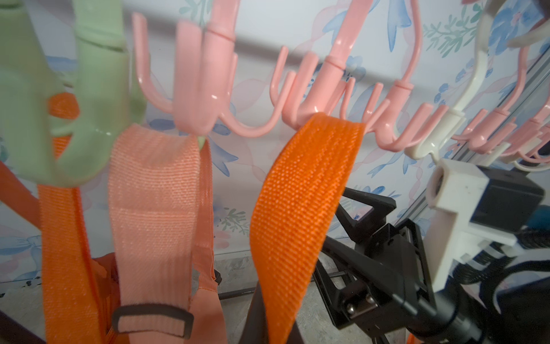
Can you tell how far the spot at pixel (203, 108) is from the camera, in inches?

3.0 in.

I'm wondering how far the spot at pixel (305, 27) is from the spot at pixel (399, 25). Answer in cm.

18.3 cm.

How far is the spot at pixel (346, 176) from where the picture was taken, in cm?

6.8 cm.

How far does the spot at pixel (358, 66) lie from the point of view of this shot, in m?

0.363 m.

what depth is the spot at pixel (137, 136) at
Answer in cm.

8.2 cm.

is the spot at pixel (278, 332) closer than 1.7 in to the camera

No.

